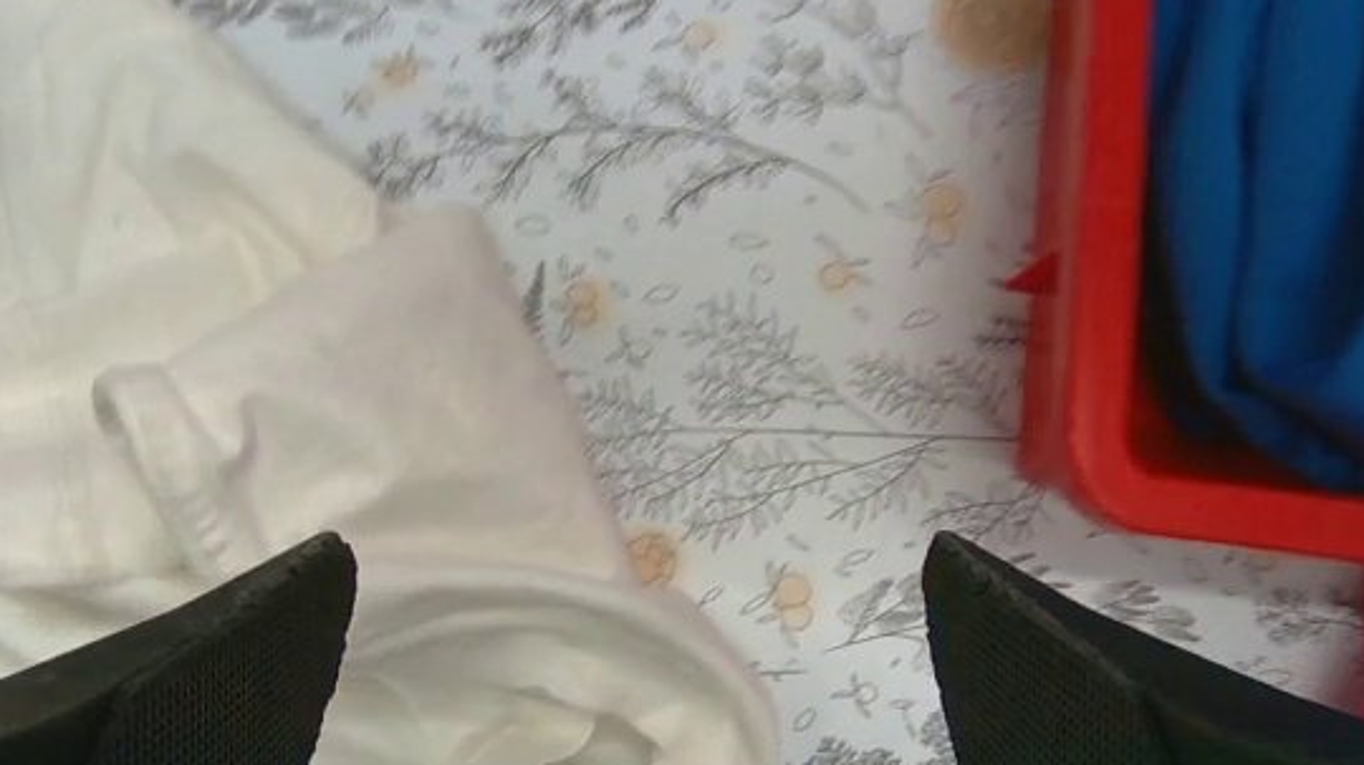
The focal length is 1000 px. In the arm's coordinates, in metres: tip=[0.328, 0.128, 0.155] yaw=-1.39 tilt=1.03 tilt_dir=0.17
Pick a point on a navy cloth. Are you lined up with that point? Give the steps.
Navy cloth: pixel (1302, 39)
Where the gripper would land if lowered straight down: (629, 573)
Offset right in the image ≈ 0.168 m
Offset up in the image ≈ 0.133 m
Image right, in the arm's axes = (cos(yaw), sin(yaw)) = (cos(-1.39), sin(-1.39)) = (0.180, -0.984)
Image up, in the arm's axes = (-sin(yaw), cos(yaw)) = (0.984, 0.180)
Move = offset right × image right + offset up × image up = 0.168 × (0.180, -0.984) + 0.133 × (0.984, 0.180) = (0.161, -0.141) m
New position = tip + move = (0.328, 0.128) + (0.161, -0.141) = (0.489, -0.013) m
Distance to move = √(0.161² + (-0.141)²) = 0.214 m
Lined up (within 0.02 m)? 0.214 ≥ 0.02, so no
